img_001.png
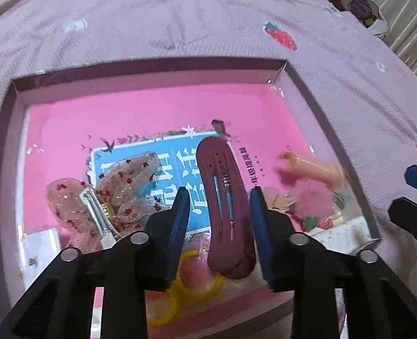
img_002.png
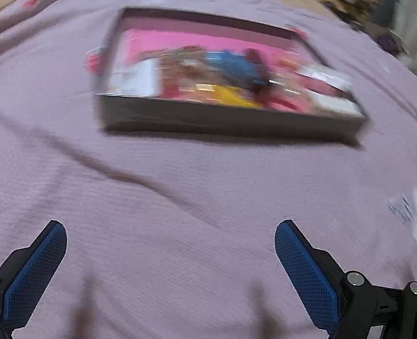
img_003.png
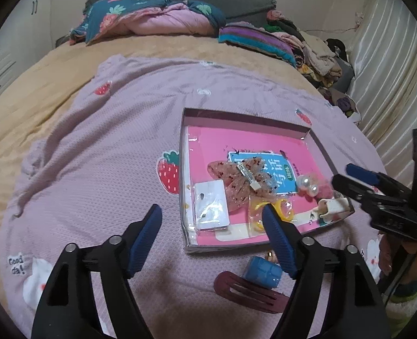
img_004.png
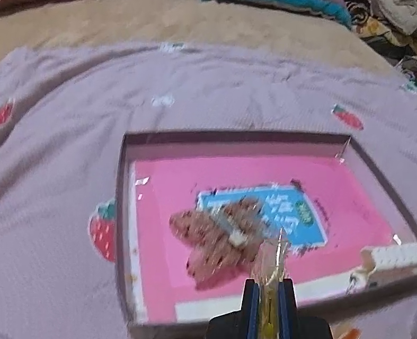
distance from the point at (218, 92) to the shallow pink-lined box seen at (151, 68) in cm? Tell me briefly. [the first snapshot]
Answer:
About 7.6 cm apart.
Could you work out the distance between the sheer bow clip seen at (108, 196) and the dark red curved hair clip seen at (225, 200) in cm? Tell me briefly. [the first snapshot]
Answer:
My estimate is 8.1 cm.
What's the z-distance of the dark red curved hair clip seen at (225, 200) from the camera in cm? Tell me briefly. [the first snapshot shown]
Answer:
Its depth is about 16.9 cm.
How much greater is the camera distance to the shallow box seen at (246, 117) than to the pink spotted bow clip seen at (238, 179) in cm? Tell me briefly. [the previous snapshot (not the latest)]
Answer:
My estimate is 8.9 cm.
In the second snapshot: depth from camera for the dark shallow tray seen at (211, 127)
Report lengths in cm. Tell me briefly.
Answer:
Approximately 23.2 cm.
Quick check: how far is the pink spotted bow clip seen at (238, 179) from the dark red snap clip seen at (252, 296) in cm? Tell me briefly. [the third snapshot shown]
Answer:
15.6 cm or so.
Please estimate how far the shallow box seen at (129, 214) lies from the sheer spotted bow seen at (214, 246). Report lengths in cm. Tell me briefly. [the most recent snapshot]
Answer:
Looks like 10.0 cm.
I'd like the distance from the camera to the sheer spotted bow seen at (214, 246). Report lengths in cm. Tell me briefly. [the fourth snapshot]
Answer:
27.2 cm or so.
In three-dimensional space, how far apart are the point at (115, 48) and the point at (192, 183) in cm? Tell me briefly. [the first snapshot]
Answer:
Looks like 17.8 cm.
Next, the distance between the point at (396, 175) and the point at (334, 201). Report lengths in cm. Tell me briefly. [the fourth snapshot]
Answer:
I get 13.8 cm.
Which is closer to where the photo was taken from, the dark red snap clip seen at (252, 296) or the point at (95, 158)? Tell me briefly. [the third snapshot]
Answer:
The dark red snap clip seen at (252, 296) is nearer the lens.
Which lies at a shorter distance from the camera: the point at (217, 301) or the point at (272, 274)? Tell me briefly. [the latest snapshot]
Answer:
The point at (272, 274) is nearer the lens.
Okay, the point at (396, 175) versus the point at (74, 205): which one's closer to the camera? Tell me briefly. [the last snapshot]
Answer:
It's the point at (74, 205).
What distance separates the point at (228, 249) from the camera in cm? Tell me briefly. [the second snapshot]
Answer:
Maybe 17.9 cm.
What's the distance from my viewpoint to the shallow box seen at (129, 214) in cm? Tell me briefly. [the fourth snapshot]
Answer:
32.2 cm, roughly.
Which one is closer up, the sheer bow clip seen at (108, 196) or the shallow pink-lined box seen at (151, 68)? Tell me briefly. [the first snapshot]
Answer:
It's the sheer bow clip.
